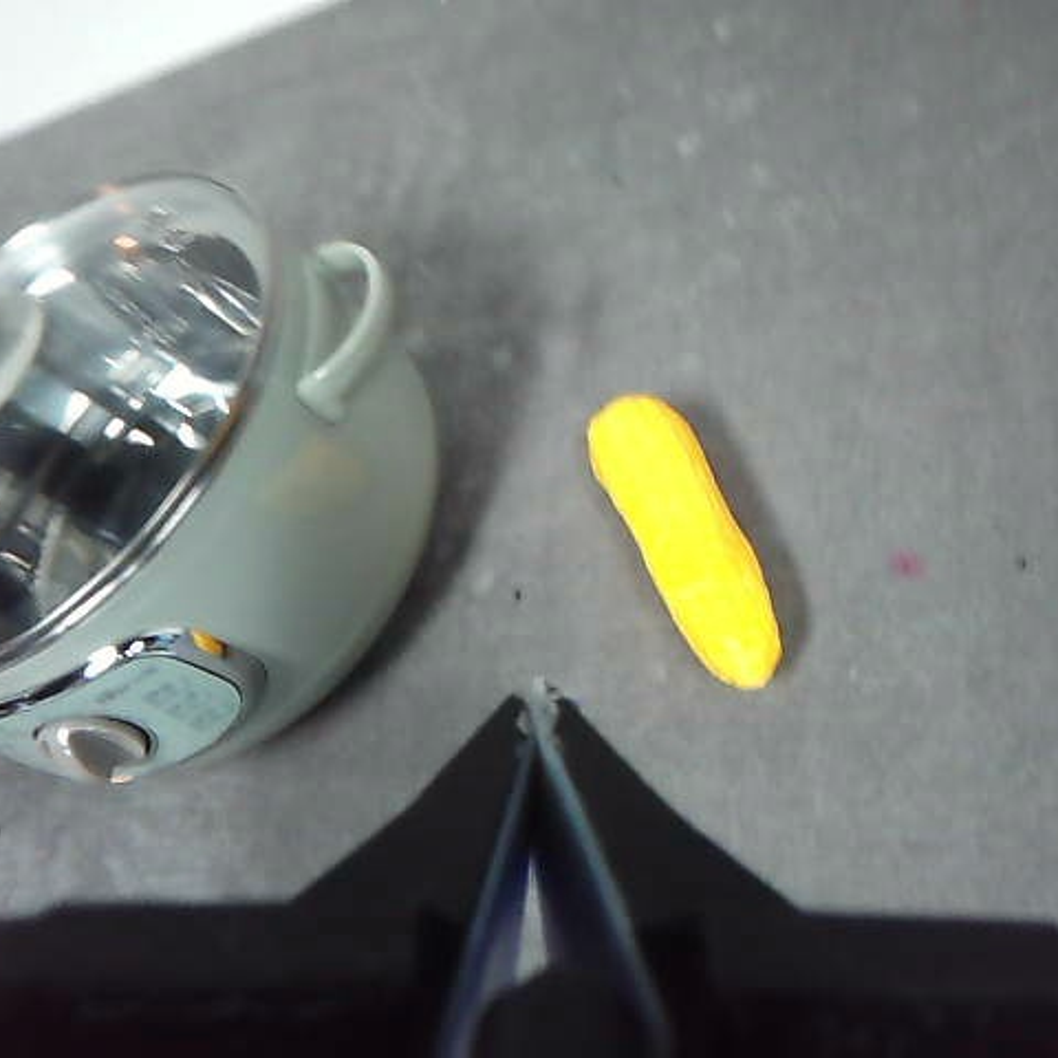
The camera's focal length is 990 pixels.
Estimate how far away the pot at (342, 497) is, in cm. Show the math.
Real size ≈ 23.6 cm
Opposite edges: (11, 760), (249, 214)
Apparent size = √((249 - 11)² + (760 - 214)²) = 596 px
Distance from the camera = focal length · real size / apparent size = 990 · 23.6 / 596 = 39.2 cm
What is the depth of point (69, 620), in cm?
33.9
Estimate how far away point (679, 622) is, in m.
0.367
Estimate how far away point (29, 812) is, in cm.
50.4
